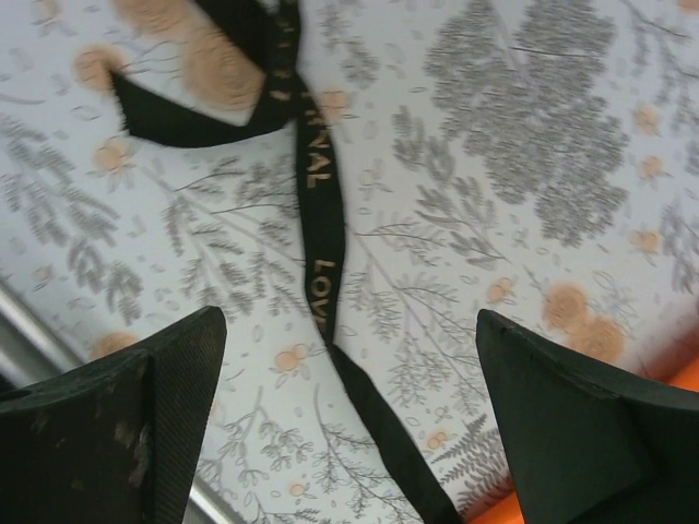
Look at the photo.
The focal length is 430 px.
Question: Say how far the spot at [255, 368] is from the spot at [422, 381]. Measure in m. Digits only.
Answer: 0.104

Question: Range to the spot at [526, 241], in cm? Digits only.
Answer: 25.4

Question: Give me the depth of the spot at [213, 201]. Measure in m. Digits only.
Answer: 0.215

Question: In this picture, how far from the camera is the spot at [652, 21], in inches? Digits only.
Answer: 9.1

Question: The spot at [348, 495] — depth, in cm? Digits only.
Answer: 28.2

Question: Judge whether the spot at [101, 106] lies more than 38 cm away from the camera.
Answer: no

